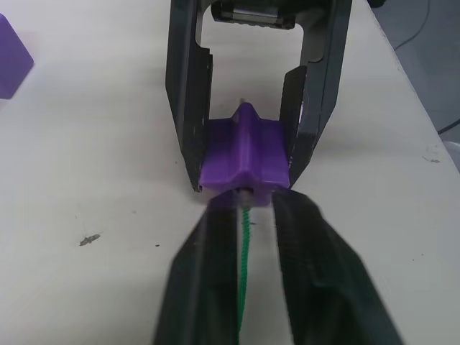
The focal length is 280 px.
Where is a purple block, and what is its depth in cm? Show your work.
Location: (245, 154)
Opposite edges: (207, 147), (286, 158)
Span in the image = sqrt((286 - 207)^2 + (158 - 147)^2) = 80 px
Physical span ≈ 2.9 cm
Distance from the camera = focal length * physical span / span in the image = 280 * 2.9 / 80 = 10.2 cm
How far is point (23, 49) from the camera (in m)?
0.147
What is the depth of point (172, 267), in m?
0.066
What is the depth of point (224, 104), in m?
0.136
